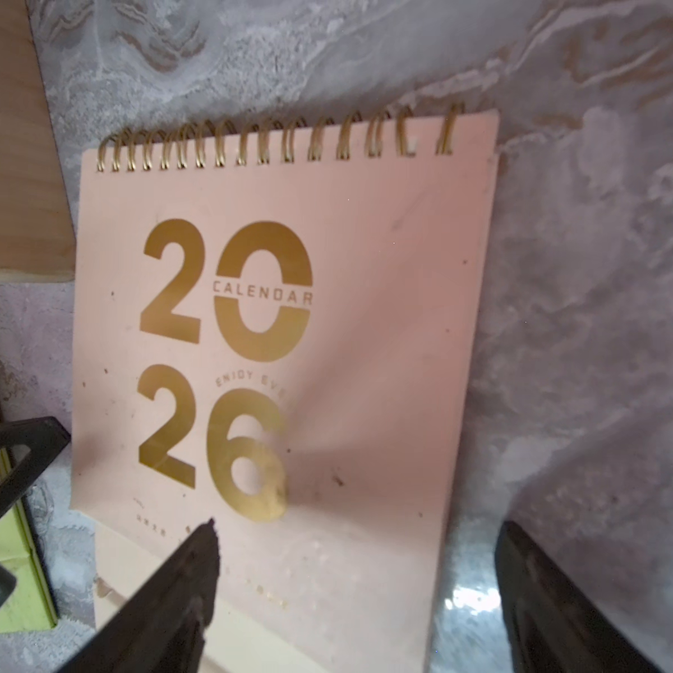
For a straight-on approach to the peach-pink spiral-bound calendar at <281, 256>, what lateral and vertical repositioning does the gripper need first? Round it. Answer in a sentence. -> Correction is 0.02 m to the left and 0.06 m up.
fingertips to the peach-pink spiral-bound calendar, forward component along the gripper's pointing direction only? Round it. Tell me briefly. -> 0.04 m in the pointing direction.
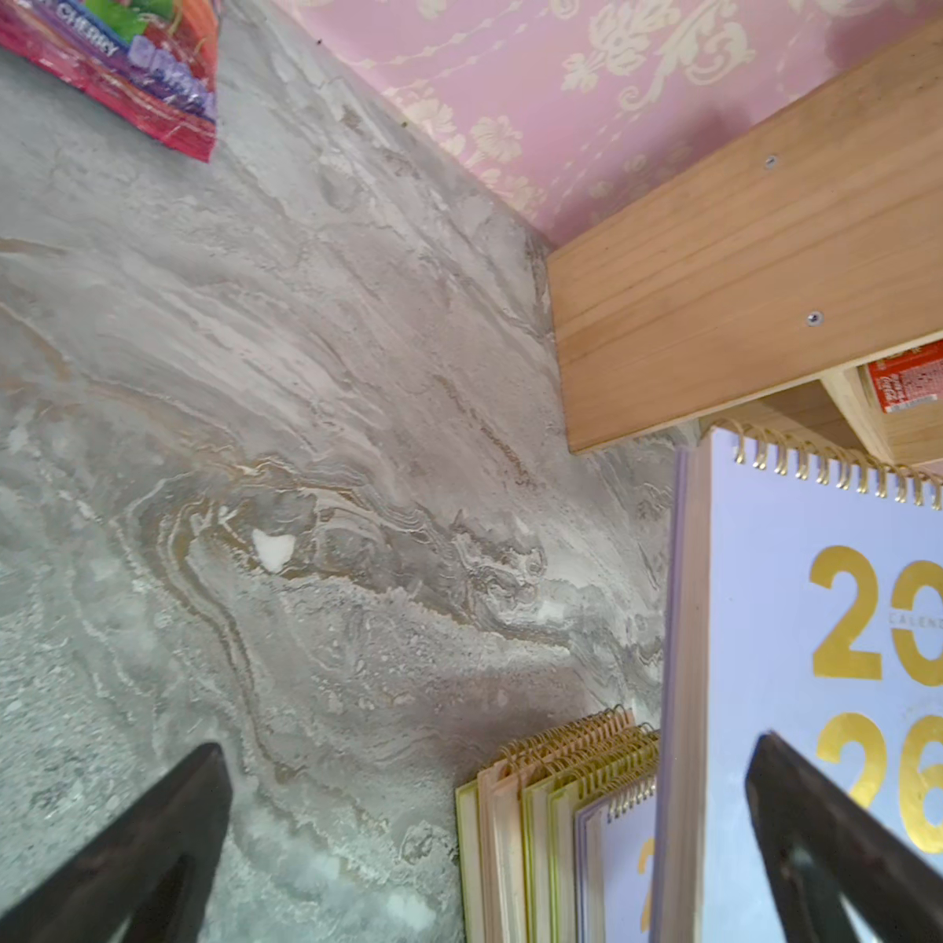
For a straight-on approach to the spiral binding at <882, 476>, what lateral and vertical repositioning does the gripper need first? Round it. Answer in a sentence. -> Correction is 0.12 m to the right and 0.01 m up.
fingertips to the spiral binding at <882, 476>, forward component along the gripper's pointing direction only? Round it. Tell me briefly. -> 0.08 m in the pointing direction.
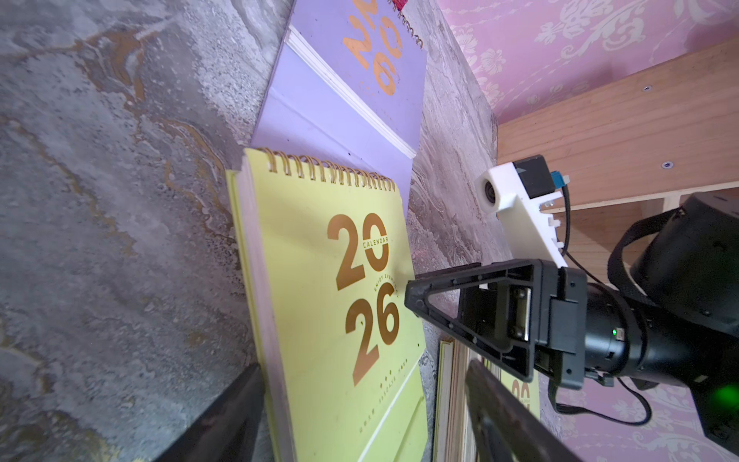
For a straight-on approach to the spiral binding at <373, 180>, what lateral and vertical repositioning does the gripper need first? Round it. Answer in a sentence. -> Correction is 0.01 m to the right and 0.03 m up.
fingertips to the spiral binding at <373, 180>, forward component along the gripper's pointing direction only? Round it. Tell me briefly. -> 0.12 m in the pointing direction.
